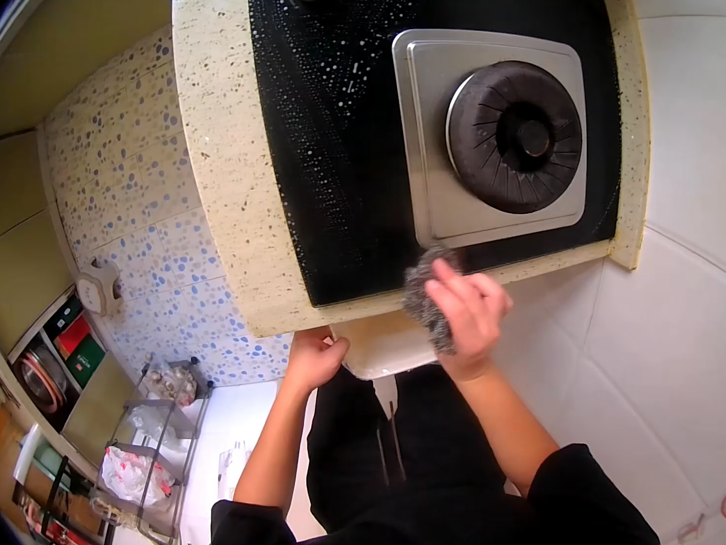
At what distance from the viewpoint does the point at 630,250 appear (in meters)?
0.31

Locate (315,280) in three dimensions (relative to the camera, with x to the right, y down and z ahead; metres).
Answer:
(-0.052, 0.008, 0.328)

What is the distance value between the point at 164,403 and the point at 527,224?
4.655 ft

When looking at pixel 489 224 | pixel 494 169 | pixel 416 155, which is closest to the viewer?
pixel 494 169

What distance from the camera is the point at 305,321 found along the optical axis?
0.36m

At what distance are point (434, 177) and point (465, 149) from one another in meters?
0.05

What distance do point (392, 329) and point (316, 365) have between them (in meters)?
0.19

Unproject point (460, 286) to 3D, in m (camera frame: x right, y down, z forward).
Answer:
(0.103, 0.015, 0.309)

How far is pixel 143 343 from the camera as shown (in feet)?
4.12

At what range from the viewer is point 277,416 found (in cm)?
38.6

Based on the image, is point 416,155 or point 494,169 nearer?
point 494,169

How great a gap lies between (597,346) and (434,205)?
44.7 centimetres

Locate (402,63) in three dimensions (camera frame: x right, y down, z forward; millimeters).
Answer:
(32, -194, 233)

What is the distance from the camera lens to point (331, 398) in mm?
721

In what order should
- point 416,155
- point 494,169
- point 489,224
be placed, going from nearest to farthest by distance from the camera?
point 494,169 → point 416,155 → point 489,224

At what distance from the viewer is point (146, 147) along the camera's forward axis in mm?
933

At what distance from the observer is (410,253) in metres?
0.32

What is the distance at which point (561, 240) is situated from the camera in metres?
0.34

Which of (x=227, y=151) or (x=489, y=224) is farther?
(x=489, y=224)

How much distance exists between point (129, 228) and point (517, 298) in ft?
4.81

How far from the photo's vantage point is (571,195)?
11.96 inches

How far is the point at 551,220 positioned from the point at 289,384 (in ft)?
1.35
